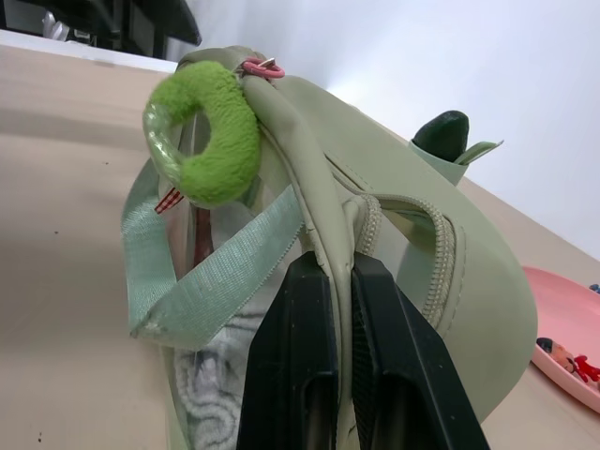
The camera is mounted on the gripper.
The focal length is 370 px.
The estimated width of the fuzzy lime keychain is 41mm.
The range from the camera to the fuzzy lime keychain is 124mm.
